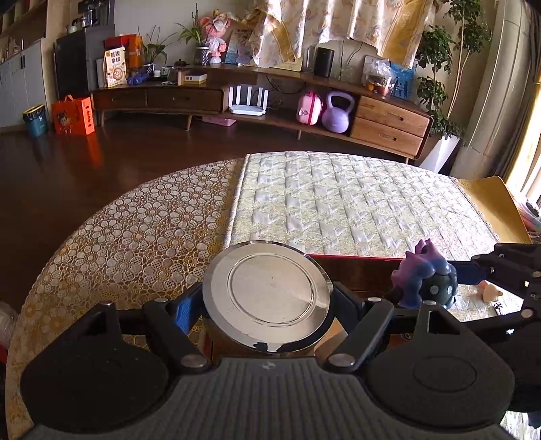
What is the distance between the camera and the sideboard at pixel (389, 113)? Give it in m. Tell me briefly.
1.339 m, roughly.

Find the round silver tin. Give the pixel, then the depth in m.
(266, 298), 0.122 m

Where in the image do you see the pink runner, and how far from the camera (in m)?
No pink runner in view, so I can't say.

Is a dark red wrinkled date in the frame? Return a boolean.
false

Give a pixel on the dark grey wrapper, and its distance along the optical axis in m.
I don't see any dark grey wrapper in this image.

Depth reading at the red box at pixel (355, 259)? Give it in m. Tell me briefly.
Roughly 0.203 m.

